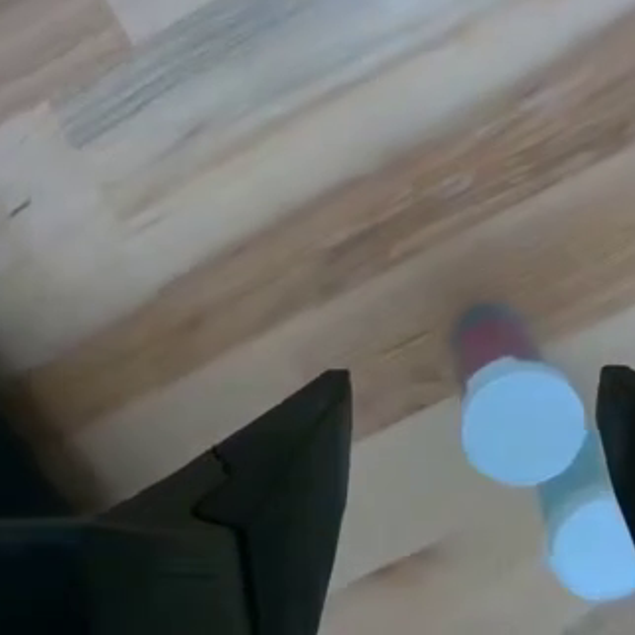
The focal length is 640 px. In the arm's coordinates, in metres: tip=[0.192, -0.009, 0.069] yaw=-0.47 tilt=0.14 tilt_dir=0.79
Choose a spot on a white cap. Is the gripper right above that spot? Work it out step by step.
White cap: pixel (521, 405)
Where the gripper would land: (439, 291)
Gap right in the image ~ 0.013 m
Gap up in the image ~ -0.010 m
Image right, in the arm's axes = (cos(yaw), sin(yaw)) = (cos(-0.47), sin(-0.47)) = (0.892, -0.453)
Image up, in the arm's axes = (-sin(yaw), cos(yaw)) = (0.453, 0.892)
Move = gap right * image right + gap up * image up = 0.013 * (0.892, -0.453) + (-0.010) * (0.453, 0.892) = (0.007, -0.015) m
Target = tip + move = (0.192, -0.009) + (0.007, -0.015) = (0.199, -0.024) m
Length of the move = sqrt(0.007**2 + (-0.015)**2) = 0.017 m
Lined up (within 0.02 m)? 0.017 < 0.02, so yes
